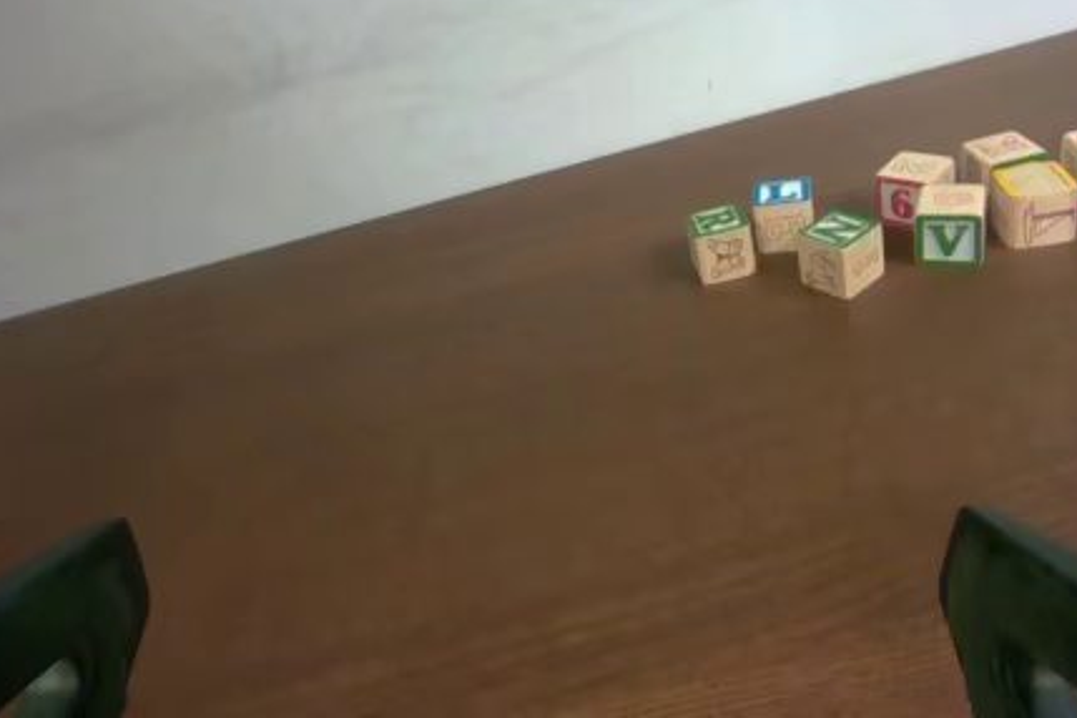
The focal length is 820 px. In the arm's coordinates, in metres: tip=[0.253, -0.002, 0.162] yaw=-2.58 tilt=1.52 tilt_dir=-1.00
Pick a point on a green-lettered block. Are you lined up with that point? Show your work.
Green-lettered block: at (842, 252)
Spot straight below the gripper: below the image
Gap right in the image ≈ 0.111 m
Gap up in the image ≈ 0.278 m
Image right, in the arm's axes = (cos(yaw), sin(yaw)) = (cos(-2.58), sin(-2.58)) = (-0.846, -0.533)
Image up, in the arm's axes = (-sin(yaw), cos(yaw)) = (0.533, -0.846)
Move = gap right · image right + gap up · image up = 0.111 · (-0.846, -0.533) + 0.278 · (0.533, -0.846) = (0.054, -0.294) m
Target = tip + move = (0.253, -0.002) + (0.054, -0.294) = (0.307, -0.296) m
Distance to move = √(0.054² + (-0.294)²) = 0.299 m
Lined up (within 0.02 m)? 0.299 ≥ 0.02, so no
